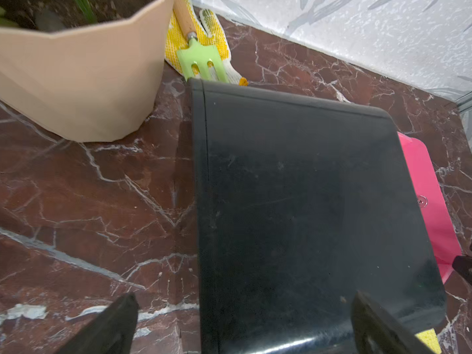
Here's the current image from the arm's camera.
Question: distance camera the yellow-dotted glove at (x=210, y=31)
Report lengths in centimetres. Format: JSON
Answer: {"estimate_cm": 39.4}

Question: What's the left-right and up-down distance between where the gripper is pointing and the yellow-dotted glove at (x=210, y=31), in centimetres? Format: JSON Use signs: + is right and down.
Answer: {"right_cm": -5.8, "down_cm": -12.8}

